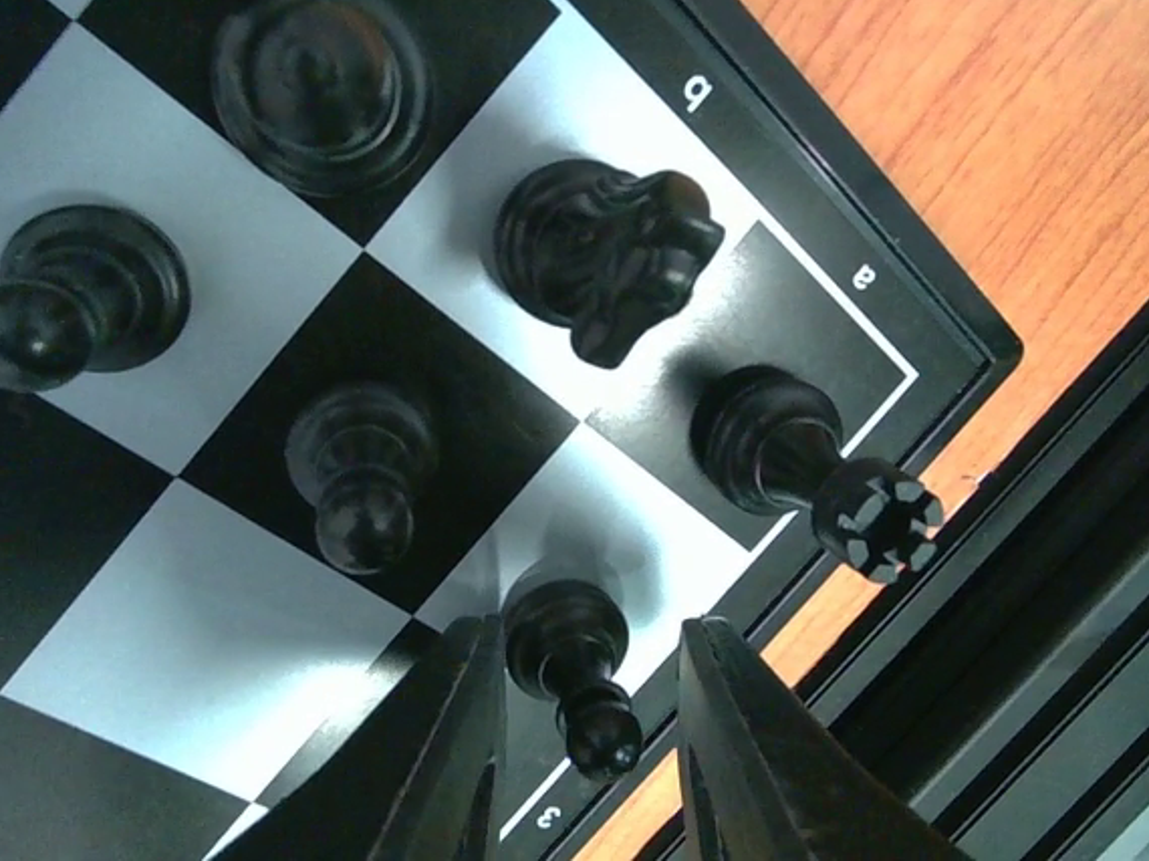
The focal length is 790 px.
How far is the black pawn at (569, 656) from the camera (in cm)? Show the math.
Physical size ≈ 2.3 cm
Edge pixels: (559, 580), (585, 774)
Size in pixels = √((585 - 559)² + (774 - 580)²) = 196 px
Distance from the camera = focal length · physical size / size in pixels = 790 · 2.3 / 196 = 9.3 cm
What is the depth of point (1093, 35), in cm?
11.6
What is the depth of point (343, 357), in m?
0.084
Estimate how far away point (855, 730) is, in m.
0.168
